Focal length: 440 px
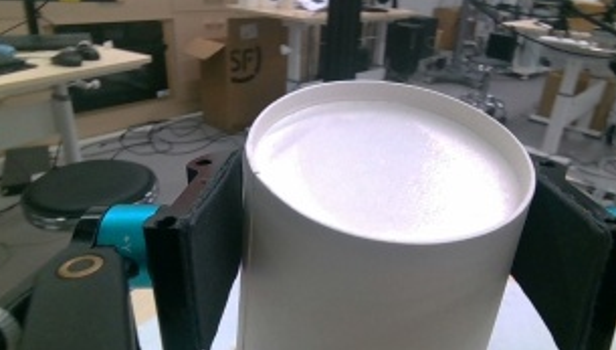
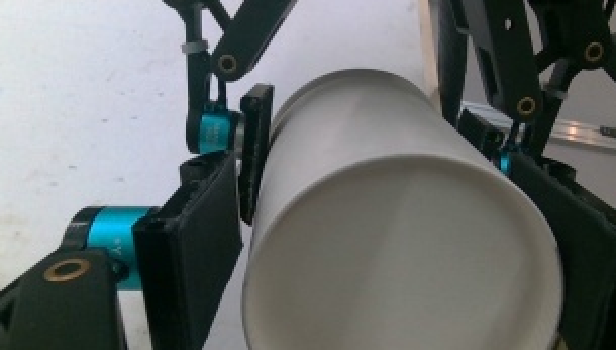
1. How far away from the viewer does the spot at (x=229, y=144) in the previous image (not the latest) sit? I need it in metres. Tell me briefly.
Around 2.55 metres.
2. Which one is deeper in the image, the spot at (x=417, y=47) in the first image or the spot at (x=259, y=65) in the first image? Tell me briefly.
The spot at (x=417, y=47) in the first image is deeper.
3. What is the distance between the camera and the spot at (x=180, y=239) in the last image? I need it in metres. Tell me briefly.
0.07 metres.
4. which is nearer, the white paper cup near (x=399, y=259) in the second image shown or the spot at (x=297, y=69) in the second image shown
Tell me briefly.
The white paper cup near (x=399, y=259) in the second image shown is nearer.
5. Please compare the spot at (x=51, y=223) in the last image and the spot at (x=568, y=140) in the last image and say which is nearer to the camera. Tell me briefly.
That would be the spot at (x=51, y=223) in the last image.
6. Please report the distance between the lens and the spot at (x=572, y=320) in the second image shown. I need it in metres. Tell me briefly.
It's about 0.07 metres away.
